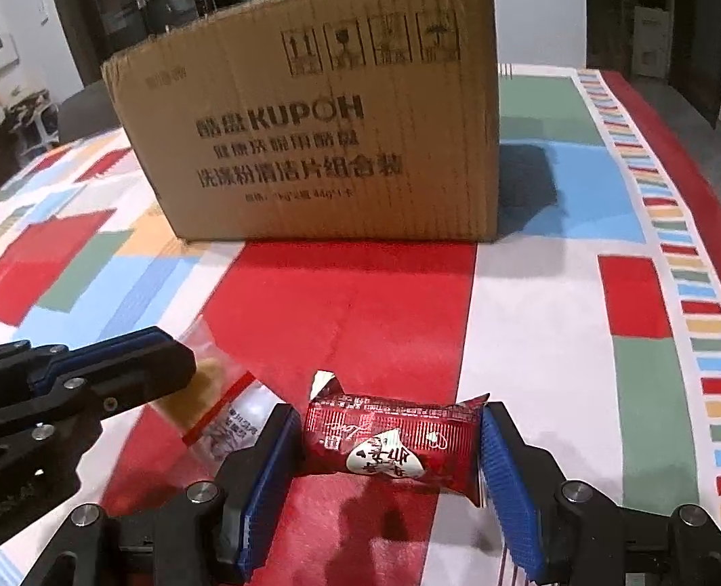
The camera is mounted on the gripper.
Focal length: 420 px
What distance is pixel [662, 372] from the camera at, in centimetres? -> about 15.3 cm
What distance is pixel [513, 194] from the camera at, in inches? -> about 10.6 in
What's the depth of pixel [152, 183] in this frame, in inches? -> about 10.5 in
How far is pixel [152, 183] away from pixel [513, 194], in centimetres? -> about 25.5 cm
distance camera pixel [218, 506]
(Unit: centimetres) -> about 7.4 cm
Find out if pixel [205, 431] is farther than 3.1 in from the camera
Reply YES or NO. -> YES
